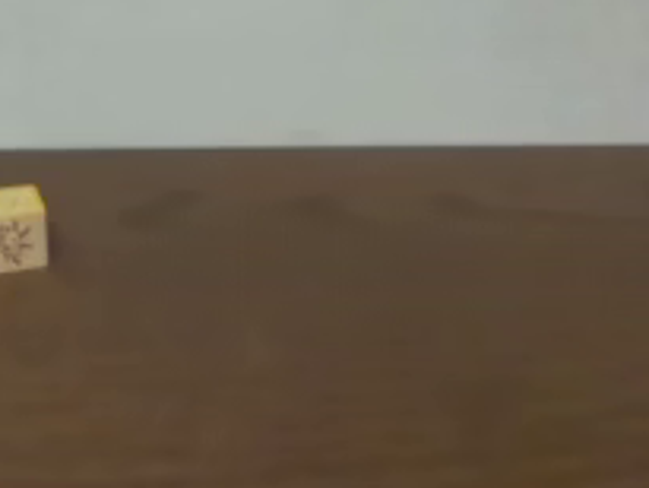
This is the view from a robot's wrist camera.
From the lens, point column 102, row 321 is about 0.445 m away.
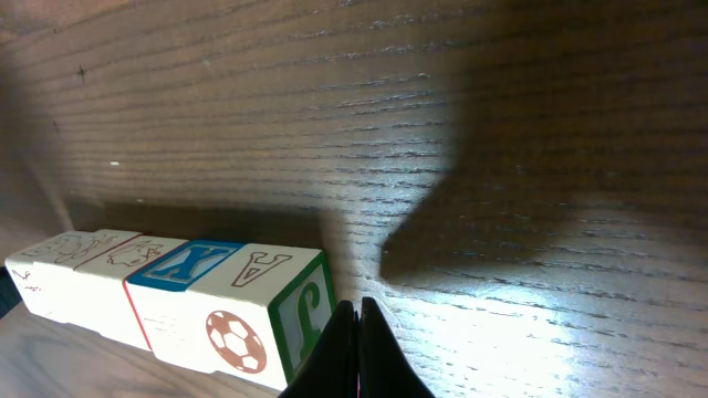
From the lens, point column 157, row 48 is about 0.112 m away.
